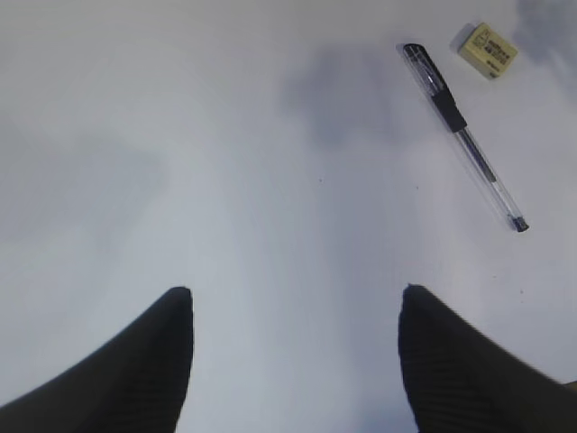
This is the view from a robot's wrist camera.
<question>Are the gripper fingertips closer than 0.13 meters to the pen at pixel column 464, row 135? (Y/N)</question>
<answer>N.</answer>
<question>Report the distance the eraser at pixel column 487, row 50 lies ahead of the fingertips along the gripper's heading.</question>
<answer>I'd say 21.6 centimeters.</answer>
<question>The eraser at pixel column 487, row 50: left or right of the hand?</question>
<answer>Confirmed: right.</answer>
